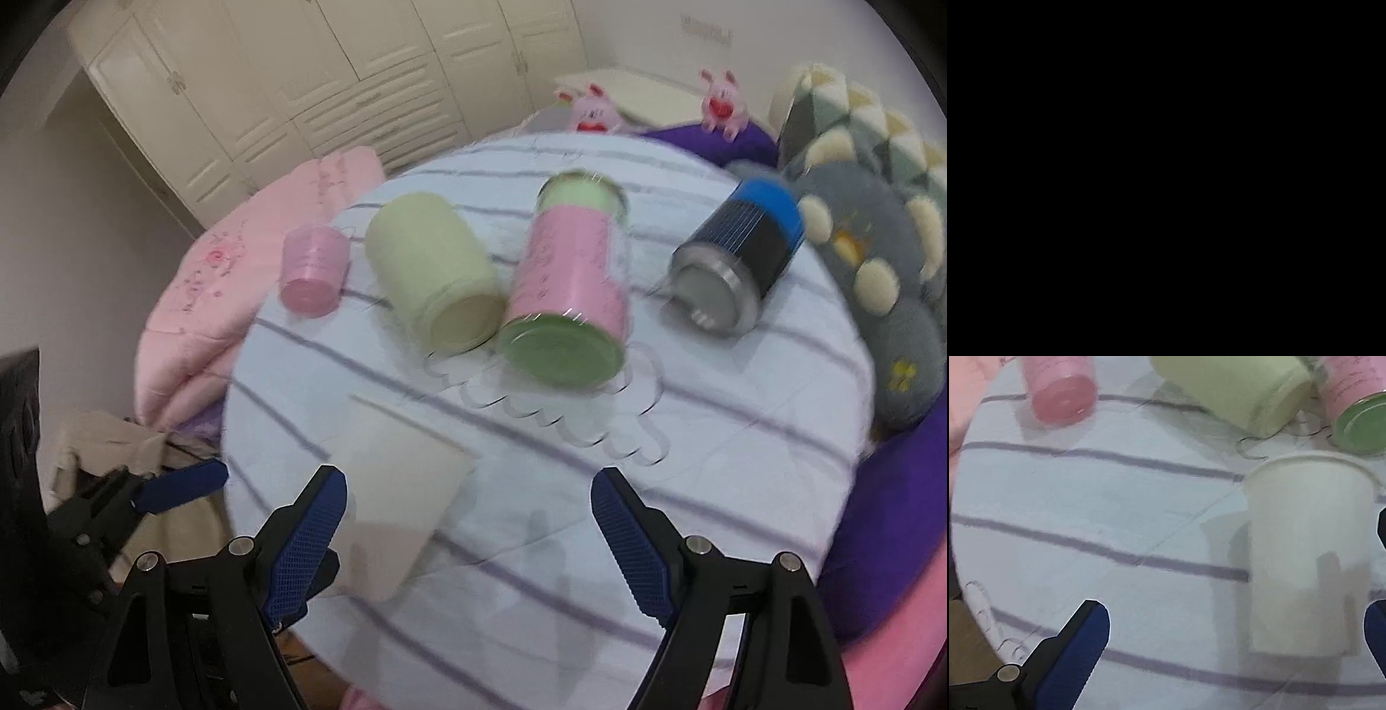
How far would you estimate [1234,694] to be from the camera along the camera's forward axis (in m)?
0.16

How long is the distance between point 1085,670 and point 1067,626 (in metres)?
0.01

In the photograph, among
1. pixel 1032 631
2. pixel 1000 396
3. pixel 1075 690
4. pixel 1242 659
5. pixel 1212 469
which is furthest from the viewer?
pixel 1000 396

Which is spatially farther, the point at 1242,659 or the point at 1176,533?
the point at 1176,533

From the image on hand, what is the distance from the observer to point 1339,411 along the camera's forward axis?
0.18 metres

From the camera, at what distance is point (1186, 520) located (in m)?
0.20

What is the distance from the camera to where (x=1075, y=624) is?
0.10 meters

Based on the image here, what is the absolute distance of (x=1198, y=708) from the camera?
157mm

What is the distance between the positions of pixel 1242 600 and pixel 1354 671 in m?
0.07

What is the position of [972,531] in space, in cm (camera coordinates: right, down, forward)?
(-15.3, 0.2, 22.7)

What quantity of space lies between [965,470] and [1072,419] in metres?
0.11

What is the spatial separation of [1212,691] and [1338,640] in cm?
7.4

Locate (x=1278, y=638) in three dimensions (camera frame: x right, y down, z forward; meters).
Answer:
(0.044, 0.045, 0.127)

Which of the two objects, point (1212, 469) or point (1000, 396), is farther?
point (1000, 396)

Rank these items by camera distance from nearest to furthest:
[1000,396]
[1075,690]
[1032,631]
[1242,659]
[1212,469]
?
1. [1075,690]
2. [1242,659]
3. [1032,631]
4. [1212,469]
5. [1000,396]

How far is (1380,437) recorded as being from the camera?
186 mm

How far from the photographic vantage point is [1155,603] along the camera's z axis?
185 millimetres

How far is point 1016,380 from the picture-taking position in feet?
0.97

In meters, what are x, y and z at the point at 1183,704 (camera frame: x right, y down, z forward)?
(0.005, 0.091, 0.159)

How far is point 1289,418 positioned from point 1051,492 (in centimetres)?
17.9

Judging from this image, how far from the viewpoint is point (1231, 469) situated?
217mm

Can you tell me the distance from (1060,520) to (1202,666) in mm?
130
